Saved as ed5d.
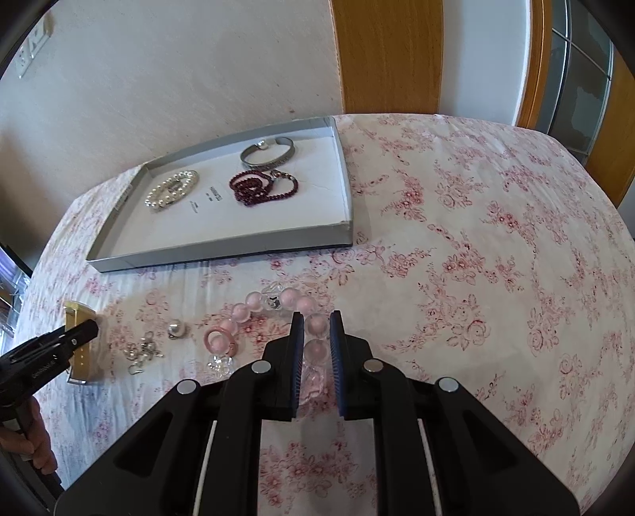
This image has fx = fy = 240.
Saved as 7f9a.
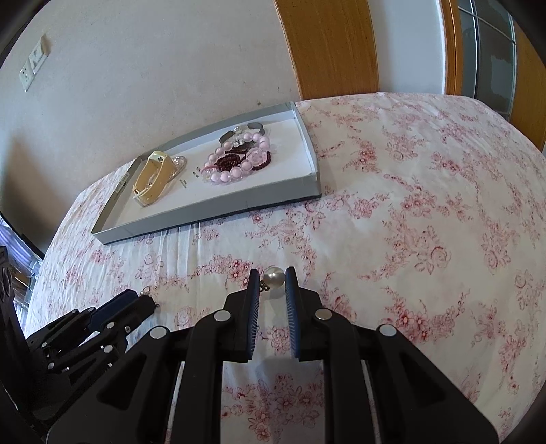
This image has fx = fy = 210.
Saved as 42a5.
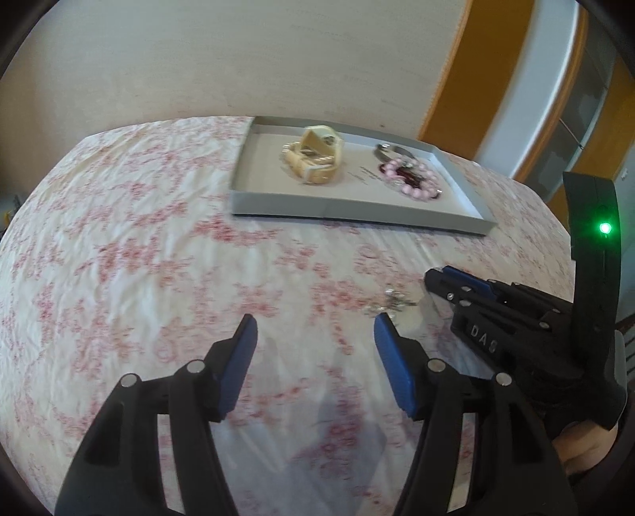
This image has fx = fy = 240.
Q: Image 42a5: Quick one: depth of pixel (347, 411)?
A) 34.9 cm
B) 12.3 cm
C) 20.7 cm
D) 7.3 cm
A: B
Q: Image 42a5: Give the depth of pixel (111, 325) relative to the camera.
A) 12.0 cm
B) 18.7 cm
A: A
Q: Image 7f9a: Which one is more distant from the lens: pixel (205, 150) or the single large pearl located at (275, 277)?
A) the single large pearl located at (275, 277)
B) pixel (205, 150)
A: B
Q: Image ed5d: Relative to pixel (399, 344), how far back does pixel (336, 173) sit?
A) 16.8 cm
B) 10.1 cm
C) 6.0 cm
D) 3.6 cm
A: B
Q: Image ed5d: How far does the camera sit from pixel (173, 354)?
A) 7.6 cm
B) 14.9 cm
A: B
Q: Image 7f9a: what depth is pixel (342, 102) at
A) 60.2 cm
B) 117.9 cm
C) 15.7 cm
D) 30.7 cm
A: D
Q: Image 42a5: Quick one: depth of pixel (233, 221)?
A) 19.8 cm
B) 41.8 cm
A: A
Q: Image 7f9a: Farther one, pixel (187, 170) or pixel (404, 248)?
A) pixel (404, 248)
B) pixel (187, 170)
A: B
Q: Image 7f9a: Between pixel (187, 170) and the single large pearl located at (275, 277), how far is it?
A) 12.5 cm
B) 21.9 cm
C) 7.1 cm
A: B
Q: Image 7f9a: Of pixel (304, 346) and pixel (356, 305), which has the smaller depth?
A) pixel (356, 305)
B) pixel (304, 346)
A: B
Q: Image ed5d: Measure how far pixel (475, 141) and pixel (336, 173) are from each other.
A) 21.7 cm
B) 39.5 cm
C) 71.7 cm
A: A
